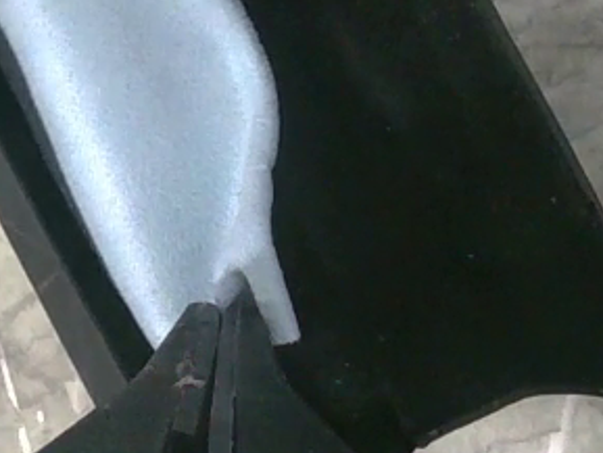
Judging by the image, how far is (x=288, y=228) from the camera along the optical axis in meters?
0.16

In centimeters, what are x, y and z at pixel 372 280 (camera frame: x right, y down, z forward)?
(1.2, 0.9, 16.0)

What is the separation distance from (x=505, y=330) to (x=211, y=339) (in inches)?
2.16

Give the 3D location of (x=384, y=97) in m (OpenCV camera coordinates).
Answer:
(0.014, -0.022, 0.152)

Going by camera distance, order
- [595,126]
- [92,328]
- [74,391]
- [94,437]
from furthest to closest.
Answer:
[74,391] → [92,328] → [595,126] → [94,437]

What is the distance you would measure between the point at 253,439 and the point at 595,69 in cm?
8.1

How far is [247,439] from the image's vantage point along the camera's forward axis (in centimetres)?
8.9

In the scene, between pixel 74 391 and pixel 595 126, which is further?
pixel 74 391

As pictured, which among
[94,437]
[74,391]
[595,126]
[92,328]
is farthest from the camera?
[74,391]

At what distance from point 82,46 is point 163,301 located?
45mm

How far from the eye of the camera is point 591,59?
0.14 meters

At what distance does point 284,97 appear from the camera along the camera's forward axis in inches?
6.17

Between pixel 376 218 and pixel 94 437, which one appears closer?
pixel 94 437

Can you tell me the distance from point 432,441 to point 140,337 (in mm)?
55

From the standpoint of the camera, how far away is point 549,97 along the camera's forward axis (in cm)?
14.0

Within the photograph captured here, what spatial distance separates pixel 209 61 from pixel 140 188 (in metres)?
0.02

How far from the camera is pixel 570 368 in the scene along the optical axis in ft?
0.49

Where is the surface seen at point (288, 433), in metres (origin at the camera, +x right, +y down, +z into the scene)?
(-0.001, 0.021, 0.091)

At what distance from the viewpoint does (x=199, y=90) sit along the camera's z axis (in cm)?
15.1

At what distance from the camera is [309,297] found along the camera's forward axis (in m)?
0.16

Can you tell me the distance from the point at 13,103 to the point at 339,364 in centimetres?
7.8

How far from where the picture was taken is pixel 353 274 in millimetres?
160

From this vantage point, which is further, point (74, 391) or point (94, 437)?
point (74, 391)
